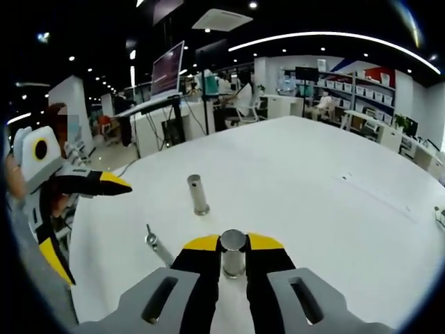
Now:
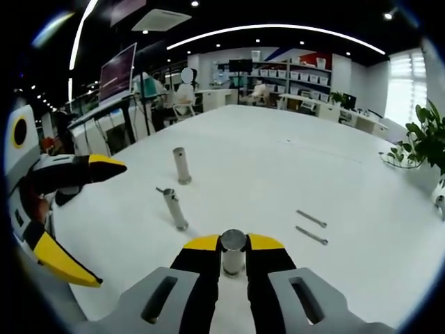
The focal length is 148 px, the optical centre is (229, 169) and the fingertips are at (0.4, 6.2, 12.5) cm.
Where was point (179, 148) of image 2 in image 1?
[195, 176]
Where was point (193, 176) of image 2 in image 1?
[214, 207]
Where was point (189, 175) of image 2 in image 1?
[207, 205]
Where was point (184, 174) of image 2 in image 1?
[201, 204]
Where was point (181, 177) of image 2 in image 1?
[198, 207]
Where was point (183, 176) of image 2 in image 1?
[200, 207]
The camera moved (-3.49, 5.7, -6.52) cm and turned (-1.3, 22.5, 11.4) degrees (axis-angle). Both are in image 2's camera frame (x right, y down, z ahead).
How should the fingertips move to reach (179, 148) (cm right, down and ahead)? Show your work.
Same point in image 1: (195, 176)
Lens distortion: small
Corrected for the turn = (195, 176) rotated by (1.3, -22.5, -11.4) degrees = (127, 188)
Shift in x = 127 - 179 = -52 px
Pixels from centre = 127 - 229 = -102 px
Depth = (focal length · move right - pixels from centre · move ahead) / shift = (148 · (-3.49) - (-102) · (-6.52)) / (-52) = (-516.52 - 665.04) / (-52) = -1181.56 / (-52) = 22.7 cm
Right of the camera ≈ -8.1 cm
Down from the camera ≈ -3.4 cm
Offset = (right, down, depth) - fingertips = (-8.1, -3.4, 22.7) - (0.4, 6.2, 12.5) = (-8.5, -9.6, 10.2) cm
If I closed now, would that point be between the fingertips? no
